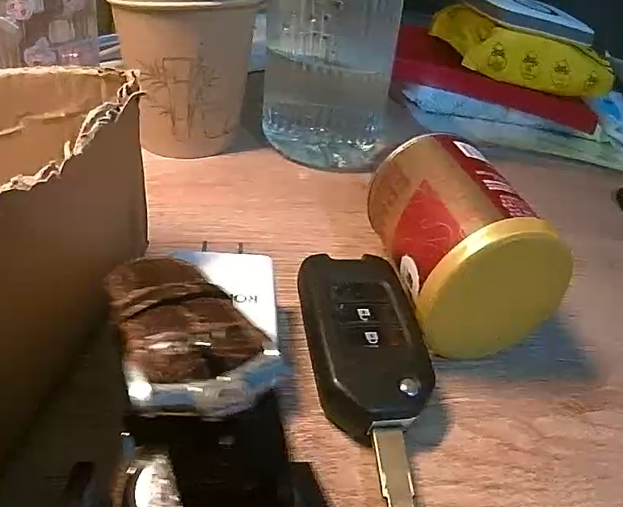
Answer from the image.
In this image, is pixel (249, 250) over 10 centimetres away from the camera? Return a boolean. true
How far away from the viewer does pixel (566, 228) sit (cm)? The camera is 25.5 centimetres from pixel (566, 228).
Between pixel (364, 475) and pixel (563, 370), how much farther out is the latter (cm)? Pixel (563, 370) is 4.5 centimetres farther back.
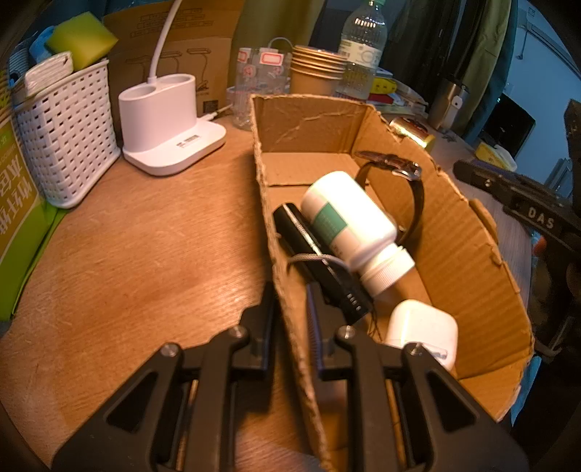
In this image, is pixel (251, 251) over 28 centimetres away from the camera? Return a boolean. false
How far away from the viewer does pixel (195, 171) sit (cm)? The camera is 18.6 centimetres from pixel (195, 171).
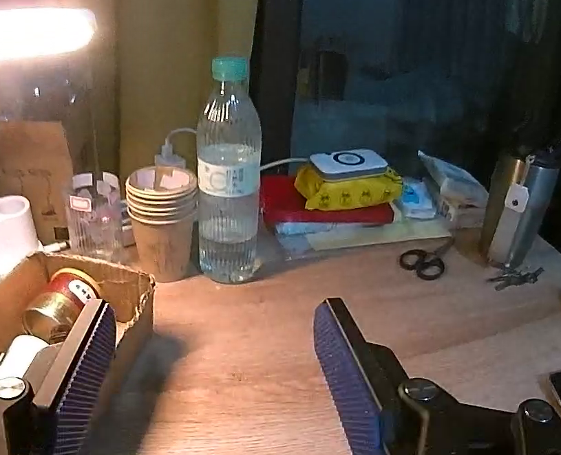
In this image, is pixel (139, 289) over 10 centimetres away from the camera? Return a boolean. true
How far away from the viewer does pixel (39, 12) sit (cm)? The camera is 22.9 centimetres from pixel (39, 12).
